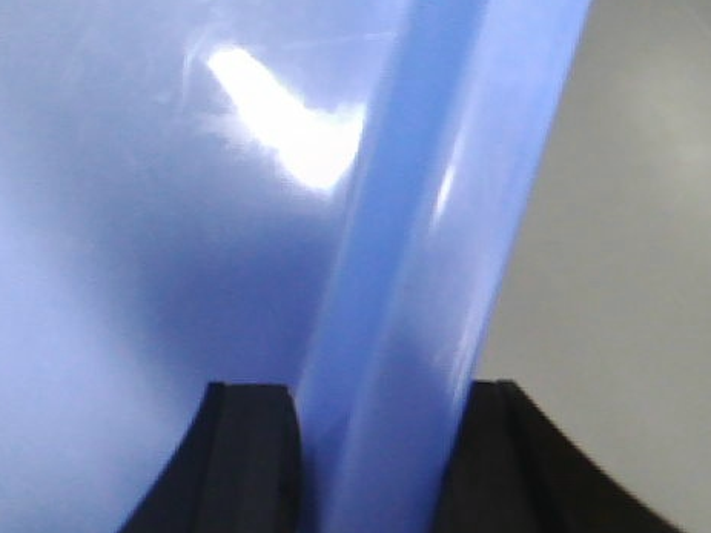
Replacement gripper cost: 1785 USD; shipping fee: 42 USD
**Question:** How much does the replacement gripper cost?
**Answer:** 1785 USD

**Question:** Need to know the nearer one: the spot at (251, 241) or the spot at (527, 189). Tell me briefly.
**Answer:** Pretty sure it's the spot at (527, 189).

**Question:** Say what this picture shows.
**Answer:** It is a blurry close-up of the edge of a smooth, shiny blue object, with two dark gripper fingers at the bottom.

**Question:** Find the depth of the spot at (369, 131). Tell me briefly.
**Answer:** It's 15 cm away.

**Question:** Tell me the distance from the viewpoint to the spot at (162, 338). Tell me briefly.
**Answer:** I'd estimate 16 cm.

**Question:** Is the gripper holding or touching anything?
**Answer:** The gripper's dark fingers appear to be on either side of the rim of a shiny blue object.

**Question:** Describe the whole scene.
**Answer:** A glossy blue object with a raised, curved rim fills the left and middle of the view, with a bright reflection on its surface. A plain greyish-beige surface is on the right, and two black gripper fingers reach in from the bottom edge. The image is blurry and taken from very close.

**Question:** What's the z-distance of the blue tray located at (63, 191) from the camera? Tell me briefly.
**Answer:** The depth is 16 cm.

